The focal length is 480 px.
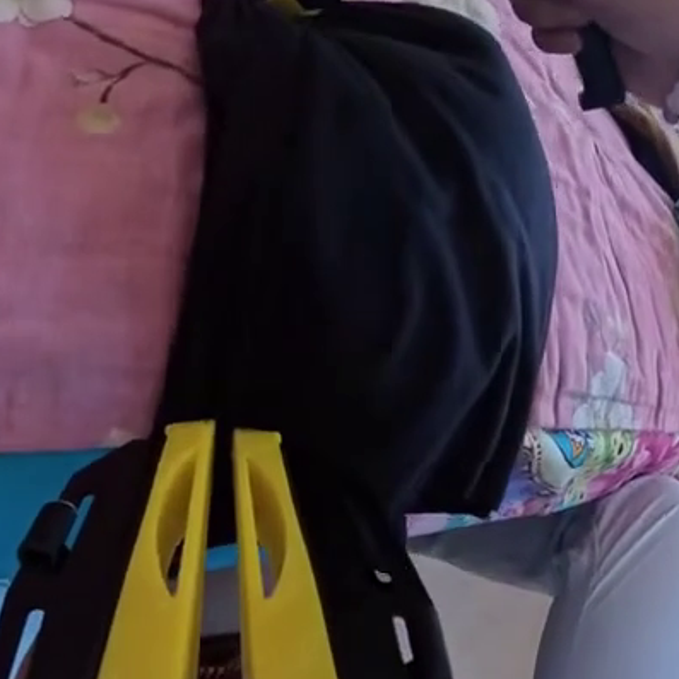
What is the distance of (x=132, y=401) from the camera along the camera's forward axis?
145 millimetres

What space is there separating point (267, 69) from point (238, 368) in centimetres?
11.9

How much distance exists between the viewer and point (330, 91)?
174 millimetres

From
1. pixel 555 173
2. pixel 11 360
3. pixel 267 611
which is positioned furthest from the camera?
pixel 555 173

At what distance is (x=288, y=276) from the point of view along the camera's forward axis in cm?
15.8

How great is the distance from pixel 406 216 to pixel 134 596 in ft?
0.49

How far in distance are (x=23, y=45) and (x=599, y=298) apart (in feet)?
1.26

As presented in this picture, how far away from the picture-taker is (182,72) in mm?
181

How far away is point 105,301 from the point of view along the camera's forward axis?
0.14m

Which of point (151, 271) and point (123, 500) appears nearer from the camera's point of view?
point (123, 500)

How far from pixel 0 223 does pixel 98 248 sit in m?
0.03

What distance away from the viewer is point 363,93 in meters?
0.18

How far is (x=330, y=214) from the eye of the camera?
16.4cm

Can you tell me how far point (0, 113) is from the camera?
0.13 metres

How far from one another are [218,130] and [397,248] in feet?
0.27

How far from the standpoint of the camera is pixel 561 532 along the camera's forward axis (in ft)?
1.56

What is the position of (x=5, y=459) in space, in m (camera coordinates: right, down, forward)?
(-0.107, 0.036, 0.126)

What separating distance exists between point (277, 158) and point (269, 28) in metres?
0.07

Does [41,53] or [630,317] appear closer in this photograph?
[41,53]

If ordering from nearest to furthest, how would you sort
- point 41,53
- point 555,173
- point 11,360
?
point 11,360, point 41,53, point 555,173

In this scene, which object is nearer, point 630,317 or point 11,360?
point 11,360

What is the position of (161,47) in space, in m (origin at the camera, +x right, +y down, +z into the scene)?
(-0.068, -0.128, 0.179)

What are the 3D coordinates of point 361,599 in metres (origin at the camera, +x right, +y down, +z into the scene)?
(0.005, 0.043, 0.073)
